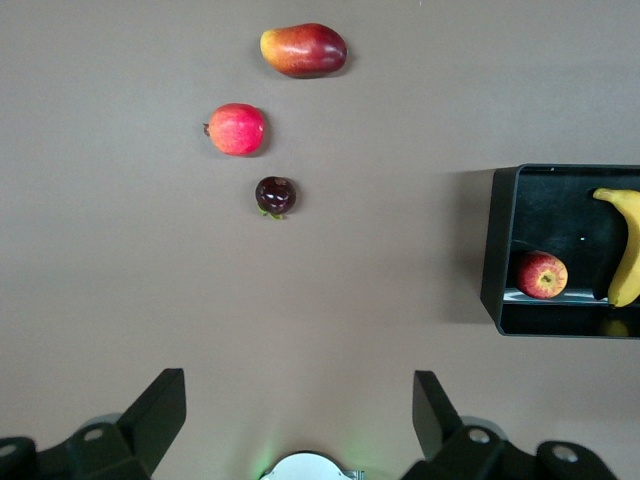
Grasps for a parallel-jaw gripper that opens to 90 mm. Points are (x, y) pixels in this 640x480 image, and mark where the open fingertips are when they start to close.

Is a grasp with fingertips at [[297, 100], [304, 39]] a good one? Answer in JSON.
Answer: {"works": false, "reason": "finger_hits_object"}

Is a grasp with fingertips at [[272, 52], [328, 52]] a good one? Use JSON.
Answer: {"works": false, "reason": "too_narrow"}

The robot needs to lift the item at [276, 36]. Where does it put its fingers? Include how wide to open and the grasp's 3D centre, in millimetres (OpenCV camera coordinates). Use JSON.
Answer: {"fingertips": [[301, 19], [306, 83]], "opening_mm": 85, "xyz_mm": [-27, -274, 549]}

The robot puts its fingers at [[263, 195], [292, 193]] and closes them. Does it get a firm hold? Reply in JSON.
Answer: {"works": false, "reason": "too_narrow"}

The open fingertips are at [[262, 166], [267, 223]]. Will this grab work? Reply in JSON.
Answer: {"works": true}

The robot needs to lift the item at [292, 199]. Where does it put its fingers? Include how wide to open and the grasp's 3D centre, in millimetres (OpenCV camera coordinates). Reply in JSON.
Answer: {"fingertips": [[262, 172], [290, 217]], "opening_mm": 81, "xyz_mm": [-72, -76, 599]}

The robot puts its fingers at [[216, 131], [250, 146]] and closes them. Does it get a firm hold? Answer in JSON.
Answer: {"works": false, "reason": "too_narrow"}

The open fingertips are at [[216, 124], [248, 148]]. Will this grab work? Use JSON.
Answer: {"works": false, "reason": "too_narrow"}

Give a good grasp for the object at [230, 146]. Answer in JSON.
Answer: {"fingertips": [[232, 160], [243, 98]]}

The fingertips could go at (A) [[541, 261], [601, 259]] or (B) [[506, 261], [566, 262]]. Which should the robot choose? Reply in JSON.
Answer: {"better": "B", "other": "finger_hits_object"}

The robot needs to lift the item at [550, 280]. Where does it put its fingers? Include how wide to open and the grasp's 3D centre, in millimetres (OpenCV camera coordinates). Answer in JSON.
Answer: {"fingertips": [[530, 299], [539, 245]], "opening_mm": 85, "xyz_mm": [325, 44, 591]}

